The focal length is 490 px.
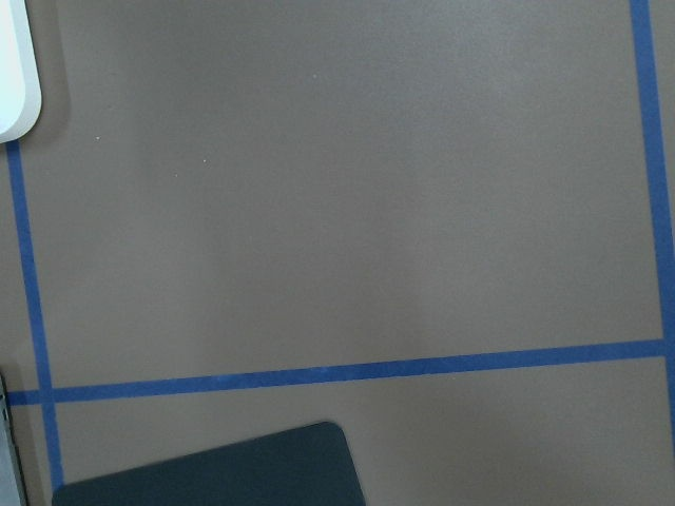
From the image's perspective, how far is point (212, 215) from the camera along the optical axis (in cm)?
31.0

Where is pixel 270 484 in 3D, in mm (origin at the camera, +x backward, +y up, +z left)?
(-311, -149, 43)

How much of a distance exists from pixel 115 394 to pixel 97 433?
30 millimetres

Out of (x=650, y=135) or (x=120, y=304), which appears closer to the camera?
(x=650, y=135)

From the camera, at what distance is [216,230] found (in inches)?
12.20

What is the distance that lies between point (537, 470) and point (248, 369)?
0.185 meters

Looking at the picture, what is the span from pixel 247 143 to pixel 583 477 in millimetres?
285

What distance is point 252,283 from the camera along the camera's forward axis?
30.8 centimetres

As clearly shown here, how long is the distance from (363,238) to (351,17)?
134mm

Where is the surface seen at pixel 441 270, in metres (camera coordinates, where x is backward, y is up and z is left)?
(-0.292, -0.011, -0.062)

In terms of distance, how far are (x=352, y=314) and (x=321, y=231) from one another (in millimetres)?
55

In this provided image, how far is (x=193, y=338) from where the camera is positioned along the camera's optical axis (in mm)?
315

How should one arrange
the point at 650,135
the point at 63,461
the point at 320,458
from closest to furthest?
the point at 650,135, the point at 320,458, the point at 63,461

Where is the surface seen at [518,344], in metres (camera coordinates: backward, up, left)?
(-0.287, -0.055, -0.107)

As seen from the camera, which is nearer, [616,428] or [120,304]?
[616,428]

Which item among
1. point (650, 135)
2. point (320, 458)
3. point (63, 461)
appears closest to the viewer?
point (650, 135)

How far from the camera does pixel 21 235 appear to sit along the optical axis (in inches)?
12.94

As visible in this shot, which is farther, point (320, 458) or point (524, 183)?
point (320, 458)

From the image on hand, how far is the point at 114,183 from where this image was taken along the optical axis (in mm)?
318

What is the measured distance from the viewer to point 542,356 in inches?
11.24

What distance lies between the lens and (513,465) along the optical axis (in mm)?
290

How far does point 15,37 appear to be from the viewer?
0.308m

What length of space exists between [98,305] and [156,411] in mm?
80
